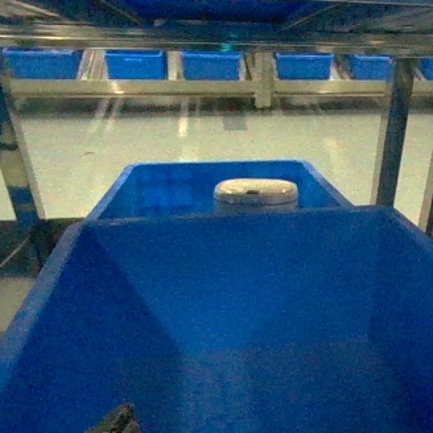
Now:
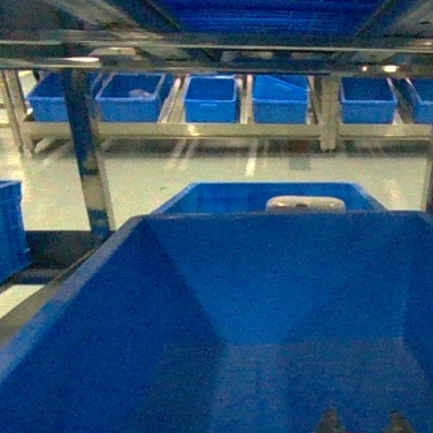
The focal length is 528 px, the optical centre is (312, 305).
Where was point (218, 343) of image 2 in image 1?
[175, 354]
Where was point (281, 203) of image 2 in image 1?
[230, 191]
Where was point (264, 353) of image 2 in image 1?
[226, 362]
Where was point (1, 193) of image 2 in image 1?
out of view
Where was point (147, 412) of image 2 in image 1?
out of view
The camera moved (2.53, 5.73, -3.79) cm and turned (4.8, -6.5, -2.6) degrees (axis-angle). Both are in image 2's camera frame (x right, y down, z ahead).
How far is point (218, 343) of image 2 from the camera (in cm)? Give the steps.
In image 1: (175, 354)
Lens distortion: small
Without the rotation = (175, 354) rotated by (-4.8, 6.5, 2.6) degrees = (233, 393)
Parallax in y = 393 − 343 = 50 px
Pixels from centre = 393 − 305 = 88 px
Depth = (focal length × move down − pixels from centre × move ahead) ÷ parallax = (528 × 5.73 − 88 × (-3.79)) ÷ 50 = (3025.44 − (-333.52)) ÷ 50 = 3358.96 ÷ 50 = 67.2 cm
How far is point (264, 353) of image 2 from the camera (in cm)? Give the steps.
In image 1: (226, 362)
Lens distortion: small
Without the rotation = (226, 362) rotated by (-4.8, 6.5, 2.6) degrees = (282, 404)
Parallax in y = 404 − 353 = 51 px
Pixels from centre = 404 − 305 = 99 px
Depth = (focal length × move down − pixels from centre × move ahead) ÷ parallax = (528 × 5.73 − 99 × (-3.79)) ÷ 51 = (3025.44 − (-375.21)) ÷ 51 = 3400.65 ÷ 51 = 66.7 cm
